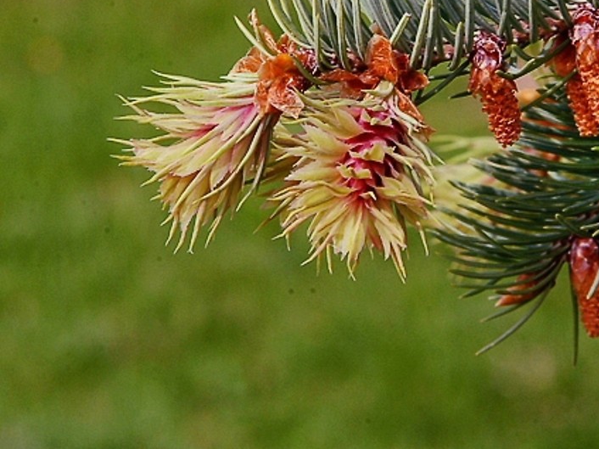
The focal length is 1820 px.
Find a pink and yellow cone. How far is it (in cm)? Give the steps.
Location: (356, 176)
Edge pixels: (331, 269), (380, 82)
Span in pixels = √((380 - 331)² + (269 - 82)²) = 193 px
True span ≈ 3.1 cm
Depth = focal length · true span / span in pixels = 1820 · 3.1 / 193 = 29.2 cm
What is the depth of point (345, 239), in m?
0.290
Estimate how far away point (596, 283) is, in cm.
34.9
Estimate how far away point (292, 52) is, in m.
0.301
